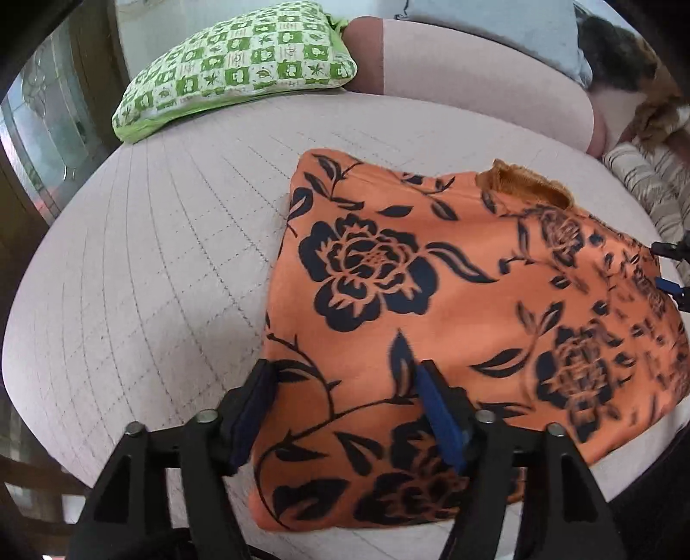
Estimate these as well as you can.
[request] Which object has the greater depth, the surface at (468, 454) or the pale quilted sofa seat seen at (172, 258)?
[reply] the pale quilted sofa seat seen at (172, 258)
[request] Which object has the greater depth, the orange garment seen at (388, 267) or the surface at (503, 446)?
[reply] the orange garment seen at (388, 267)
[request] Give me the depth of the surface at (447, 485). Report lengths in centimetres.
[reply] 8.9 centimetres
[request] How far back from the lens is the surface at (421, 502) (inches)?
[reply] 3.4 inches
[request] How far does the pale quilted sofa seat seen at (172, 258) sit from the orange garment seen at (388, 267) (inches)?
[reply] 6.9 inches
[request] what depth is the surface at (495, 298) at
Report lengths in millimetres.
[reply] 137 millimetres
